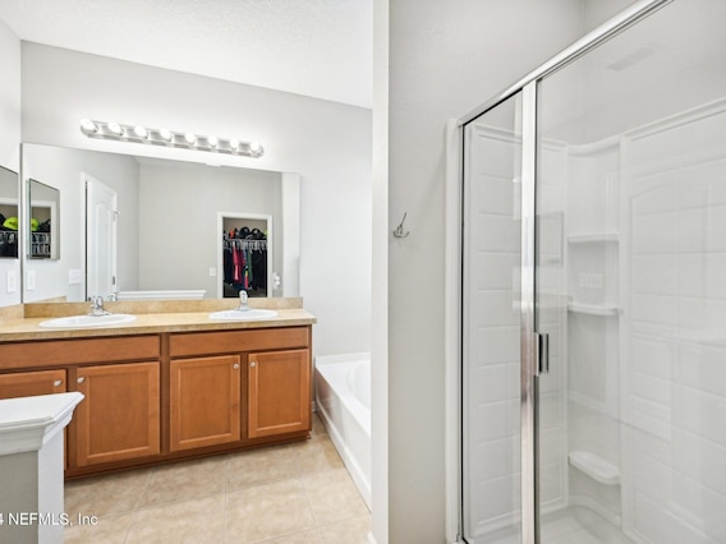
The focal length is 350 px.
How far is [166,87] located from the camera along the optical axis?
102 inches

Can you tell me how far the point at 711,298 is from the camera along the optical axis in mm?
1116

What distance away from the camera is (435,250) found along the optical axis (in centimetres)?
143

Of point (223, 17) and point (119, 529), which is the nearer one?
point (119, 529)

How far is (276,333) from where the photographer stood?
2.33m

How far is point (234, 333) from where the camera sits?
7.33 ft

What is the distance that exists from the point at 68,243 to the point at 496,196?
270 cm

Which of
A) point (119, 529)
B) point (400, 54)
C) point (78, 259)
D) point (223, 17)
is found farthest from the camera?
point (78, 259)

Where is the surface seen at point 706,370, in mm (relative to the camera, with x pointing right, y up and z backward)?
(1124, -325, -1123)

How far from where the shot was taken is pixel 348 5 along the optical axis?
6.38ft

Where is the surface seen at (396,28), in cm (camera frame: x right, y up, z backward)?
(13, 95, -134)

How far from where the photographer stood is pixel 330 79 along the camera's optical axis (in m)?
2.68

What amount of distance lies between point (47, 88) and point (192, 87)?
884 millimetres

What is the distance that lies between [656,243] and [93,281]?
313cm

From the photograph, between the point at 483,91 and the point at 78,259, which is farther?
the point at 78,259

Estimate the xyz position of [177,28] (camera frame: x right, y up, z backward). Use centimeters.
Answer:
(-114, 149, -213)

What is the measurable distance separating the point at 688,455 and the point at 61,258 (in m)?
3.41

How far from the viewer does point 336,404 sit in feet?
7.81

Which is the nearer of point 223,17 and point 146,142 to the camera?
point 223,17

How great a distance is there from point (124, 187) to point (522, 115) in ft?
8.63

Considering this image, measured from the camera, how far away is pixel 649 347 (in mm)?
1211

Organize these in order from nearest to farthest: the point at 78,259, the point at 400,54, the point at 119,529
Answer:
the point at 400,54
the point at 119,529
the point at 78,259

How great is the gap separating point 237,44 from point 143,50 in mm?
664
